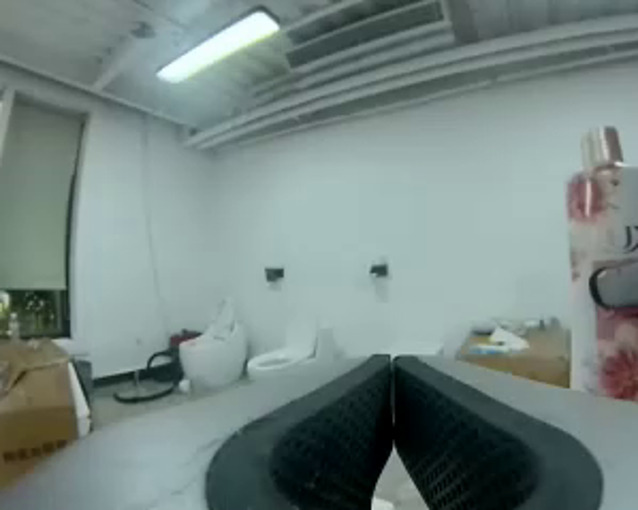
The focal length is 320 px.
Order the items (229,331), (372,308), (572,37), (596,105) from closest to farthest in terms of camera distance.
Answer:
(572,37), (596,105), (372,308), (229,331)

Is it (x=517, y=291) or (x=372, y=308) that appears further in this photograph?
(x=372, y=308)

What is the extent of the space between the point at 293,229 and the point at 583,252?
2980 mm

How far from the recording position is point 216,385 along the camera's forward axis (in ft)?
9.552

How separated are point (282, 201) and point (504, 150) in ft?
6.858

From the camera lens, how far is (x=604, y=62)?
1.516 m

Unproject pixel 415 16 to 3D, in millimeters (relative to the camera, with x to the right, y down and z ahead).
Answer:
(550, -1478, 1591)

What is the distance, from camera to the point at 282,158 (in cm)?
319.7

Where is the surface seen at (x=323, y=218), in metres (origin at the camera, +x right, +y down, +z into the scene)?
(0.035, -0.325, 2.918)

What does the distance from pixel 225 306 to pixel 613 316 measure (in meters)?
3.263

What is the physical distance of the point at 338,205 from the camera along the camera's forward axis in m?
2.829

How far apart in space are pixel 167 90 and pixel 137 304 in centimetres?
210.2

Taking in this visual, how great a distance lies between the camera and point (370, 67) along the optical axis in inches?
83.65

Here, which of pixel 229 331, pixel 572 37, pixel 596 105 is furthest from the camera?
pixel 229 331

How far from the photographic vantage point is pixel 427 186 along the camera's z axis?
2365mm

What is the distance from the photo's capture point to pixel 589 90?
1611 mm

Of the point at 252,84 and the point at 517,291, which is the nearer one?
the point at 517,291

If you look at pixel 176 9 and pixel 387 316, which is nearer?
pixel 176 9

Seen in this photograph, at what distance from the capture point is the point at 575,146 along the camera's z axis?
5.654 ft

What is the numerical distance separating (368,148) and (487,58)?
1.234 m

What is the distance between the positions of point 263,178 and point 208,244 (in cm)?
104.4

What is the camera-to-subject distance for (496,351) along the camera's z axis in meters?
1.500

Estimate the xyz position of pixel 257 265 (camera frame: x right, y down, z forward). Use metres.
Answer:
(-0.636, 0.115, 3.390)
